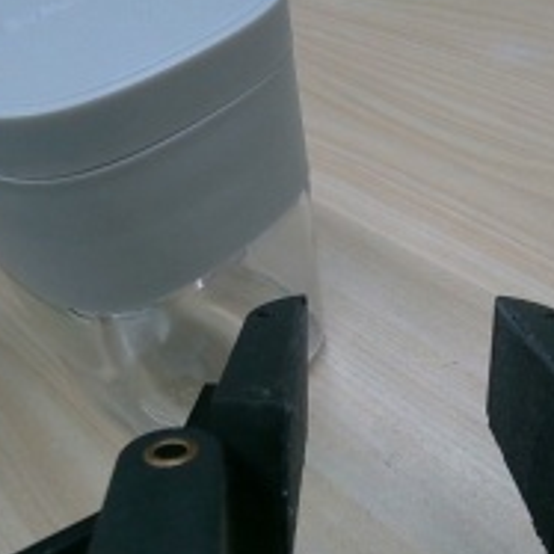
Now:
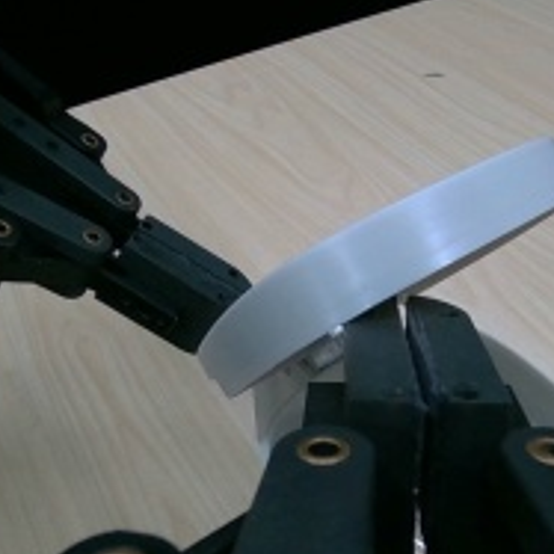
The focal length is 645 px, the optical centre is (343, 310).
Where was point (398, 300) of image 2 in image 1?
moved
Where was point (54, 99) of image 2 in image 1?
moved
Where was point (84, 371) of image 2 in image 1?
out of view
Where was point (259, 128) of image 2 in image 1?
out of view
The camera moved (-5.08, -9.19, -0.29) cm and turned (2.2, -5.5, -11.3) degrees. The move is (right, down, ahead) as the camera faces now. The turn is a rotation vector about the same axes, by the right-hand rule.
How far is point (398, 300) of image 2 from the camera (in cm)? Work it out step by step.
In image 1: it moved, so can't triangulate
Depth: about 10.5 cm
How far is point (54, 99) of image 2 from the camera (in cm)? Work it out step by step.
In image 1: it moved, so can't triangulate
Depth: about 18.0 cm
